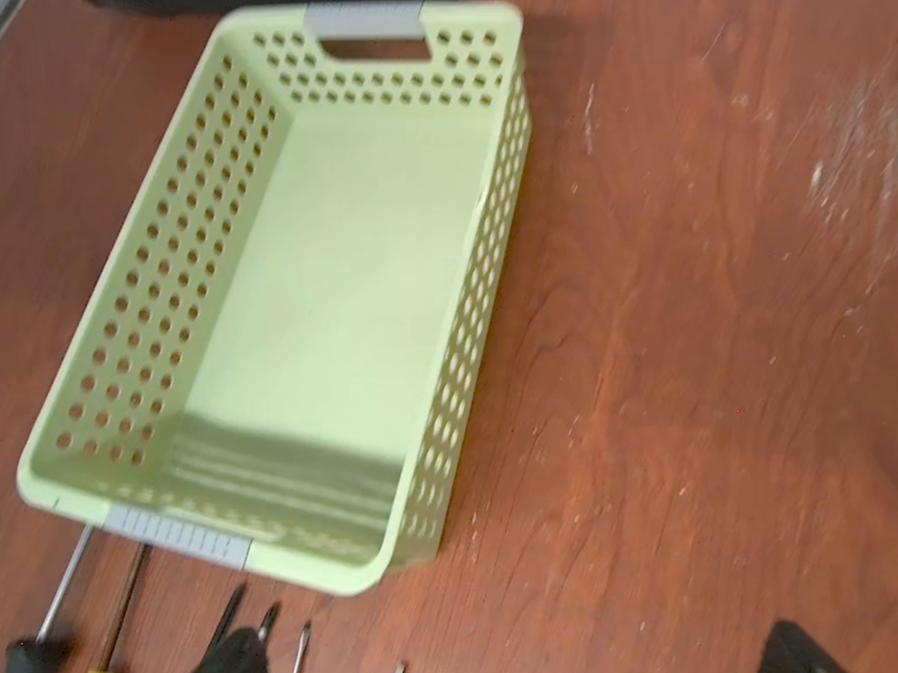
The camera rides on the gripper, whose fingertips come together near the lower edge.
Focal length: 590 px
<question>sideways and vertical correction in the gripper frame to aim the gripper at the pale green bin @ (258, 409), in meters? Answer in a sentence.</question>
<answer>The sideways and vertical offset from the gripper's axis to the pale green bin @ (258, 409) is 0.172 meters left and 0.120 meters down.</answer>
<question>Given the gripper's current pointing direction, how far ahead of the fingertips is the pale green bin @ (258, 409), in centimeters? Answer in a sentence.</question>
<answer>The gripper's remaining advance to be level with the pale green bin @ (258, 409) is 24.8 centimeters.</answer>
